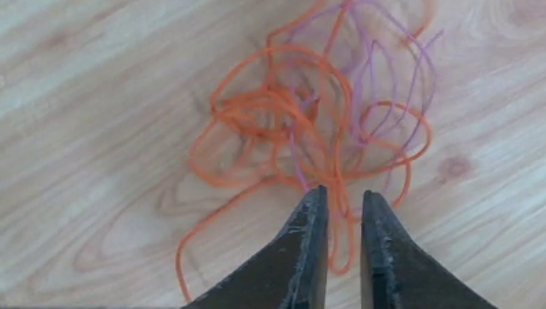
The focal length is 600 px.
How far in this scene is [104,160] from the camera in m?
0.263

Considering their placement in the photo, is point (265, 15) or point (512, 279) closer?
point (265, 15)

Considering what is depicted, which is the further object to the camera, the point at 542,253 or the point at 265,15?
the point at 542,253

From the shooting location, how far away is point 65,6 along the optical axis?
0.251 m

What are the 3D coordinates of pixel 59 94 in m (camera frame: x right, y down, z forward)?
(-0.087, -0.025, 0.257)

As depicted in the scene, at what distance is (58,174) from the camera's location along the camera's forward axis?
26.3 cm

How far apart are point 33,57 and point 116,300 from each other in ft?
0.357

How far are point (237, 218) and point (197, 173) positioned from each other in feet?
0.088

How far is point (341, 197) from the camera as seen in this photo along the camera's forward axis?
0.887 feet

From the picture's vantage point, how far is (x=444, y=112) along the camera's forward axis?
26.6cm

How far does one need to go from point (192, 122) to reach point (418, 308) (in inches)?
7.66

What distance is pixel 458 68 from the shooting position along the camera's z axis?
263 millimetres

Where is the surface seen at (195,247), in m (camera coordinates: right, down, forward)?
(-0.033, 0.041, 0.271)

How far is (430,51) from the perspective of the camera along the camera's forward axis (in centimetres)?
26.1

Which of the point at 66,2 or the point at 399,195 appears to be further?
the point at 399,195

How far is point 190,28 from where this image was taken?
0.837ft

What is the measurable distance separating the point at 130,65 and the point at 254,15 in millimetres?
56

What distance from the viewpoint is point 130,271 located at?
0.891ft

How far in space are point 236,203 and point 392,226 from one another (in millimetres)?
158

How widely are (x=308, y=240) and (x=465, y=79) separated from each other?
0.184 meters

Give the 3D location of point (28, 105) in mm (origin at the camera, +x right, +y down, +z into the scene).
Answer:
(-99, -20, 258)
